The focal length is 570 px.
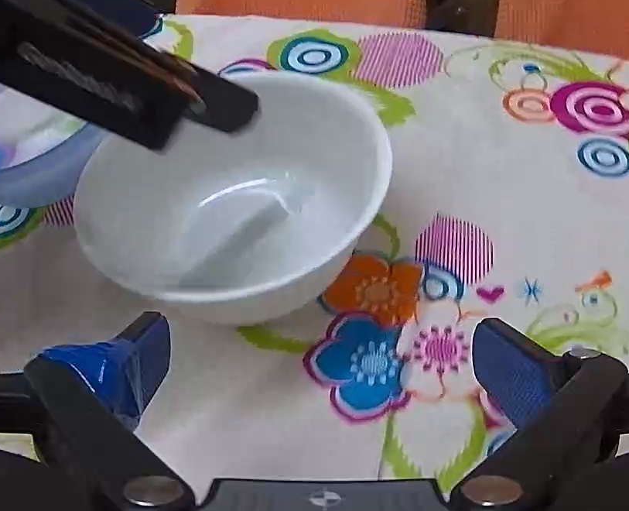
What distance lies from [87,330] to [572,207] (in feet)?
0.695

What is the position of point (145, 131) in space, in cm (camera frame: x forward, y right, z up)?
(14.8, -4.5, 3.2)

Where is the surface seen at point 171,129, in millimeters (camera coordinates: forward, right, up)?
(151, -39, 34)

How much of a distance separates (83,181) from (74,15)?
78 mm

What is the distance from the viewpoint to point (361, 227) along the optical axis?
17.7 centimetres

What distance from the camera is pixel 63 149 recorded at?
23.4 centimetres

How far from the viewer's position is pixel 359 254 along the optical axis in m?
0.233

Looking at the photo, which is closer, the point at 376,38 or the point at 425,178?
the point at 425,178

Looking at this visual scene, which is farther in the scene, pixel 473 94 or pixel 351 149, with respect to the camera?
pixel 473 94

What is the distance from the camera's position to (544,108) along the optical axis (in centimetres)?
27.7

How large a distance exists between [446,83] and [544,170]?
0.267 feet

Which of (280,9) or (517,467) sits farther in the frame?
(280,9)

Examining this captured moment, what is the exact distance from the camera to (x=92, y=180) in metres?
0.209

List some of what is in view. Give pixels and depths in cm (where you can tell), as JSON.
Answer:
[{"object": "translucent blue bowl", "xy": [18, 155]}, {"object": "white ceramic bowl", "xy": [234, 194], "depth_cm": 26.2}, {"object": "desk", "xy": [598, 234], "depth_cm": 22.3}]

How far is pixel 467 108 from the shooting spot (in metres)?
0.282

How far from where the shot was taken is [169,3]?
1527 mm

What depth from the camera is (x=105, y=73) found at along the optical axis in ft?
0.434

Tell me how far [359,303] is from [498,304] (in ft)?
0.173
